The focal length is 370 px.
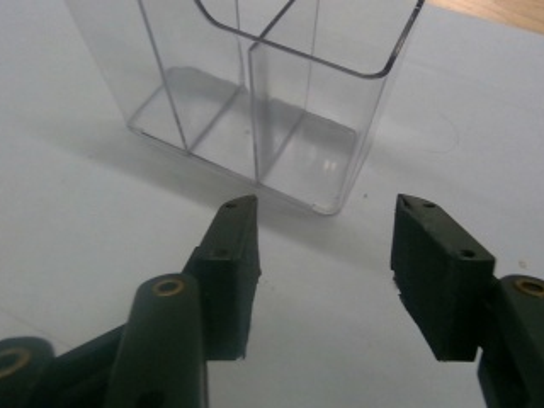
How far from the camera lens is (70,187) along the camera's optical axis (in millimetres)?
189

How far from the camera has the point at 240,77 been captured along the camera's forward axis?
0.445 ft

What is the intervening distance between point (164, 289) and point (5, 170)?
0.562ft

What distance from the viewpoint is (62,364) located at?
0.062m

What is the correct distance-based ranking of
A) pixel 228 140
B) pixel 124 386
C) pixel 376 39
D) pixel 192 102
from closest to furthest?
pixel 124 386 < pixel 192 102 < pixel 228 140 < pixel 376 39

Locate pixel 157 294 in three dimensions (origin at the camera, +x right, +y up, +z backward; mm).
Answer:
(-21, -17, -69)

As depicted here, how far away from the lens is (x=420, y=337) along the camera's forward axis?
0.500 ft

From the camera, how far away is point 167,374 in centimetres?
5.2

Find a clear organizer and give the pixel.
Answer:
(257, 94)

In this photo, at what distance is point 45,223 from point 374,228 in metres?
0.156

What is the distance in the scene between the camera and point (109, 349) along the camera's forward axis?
2.59 inches

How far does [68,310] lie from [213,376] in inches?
2.65

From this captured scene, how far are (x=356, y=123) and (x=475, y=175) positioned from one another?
0.107 m

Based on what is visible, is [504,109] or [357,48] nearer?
[504,109]

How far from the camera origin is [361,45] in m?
0.245

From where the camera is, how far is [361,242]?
17.4 centimetres

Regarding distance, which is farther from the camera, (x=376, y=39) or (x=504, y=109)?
(x=376, y=39)

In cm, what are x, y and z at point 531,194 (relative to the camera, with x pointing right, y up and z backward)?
(13.8, 0.5, -18.7)
